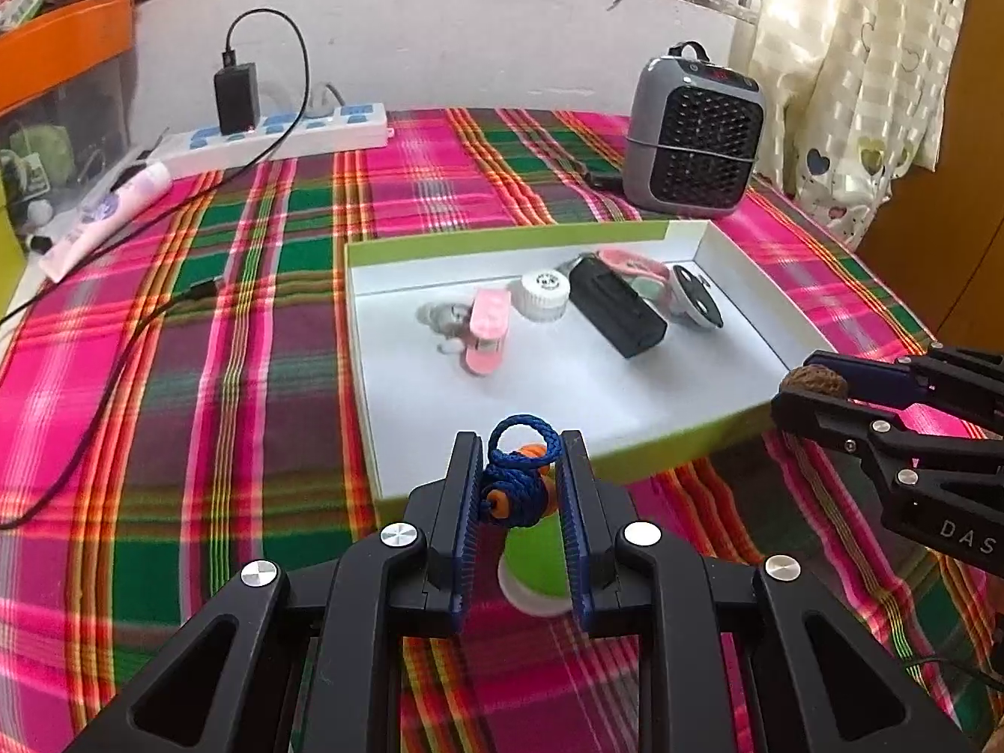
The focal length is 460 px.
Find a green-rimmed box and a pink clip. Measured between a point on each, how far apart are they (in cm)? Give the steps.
Green-rimmed box: pixel (694, 395), depth ≈ 22.3 cm
Pink clip: pixel (489, 310), depth ≈ 21.6 cm
Offset across the image ≈ 11.2 cm
Depth offset = 22.3 − 21.6 = 0.7 cm
Total distance = √(offset across the image² + depth offset²) = √(11.2² + 0.7²) = 11.2 cm
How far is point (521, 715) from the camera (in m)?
0.11
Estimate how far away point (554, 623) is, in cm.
13.9
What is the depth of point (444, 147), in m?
0.42
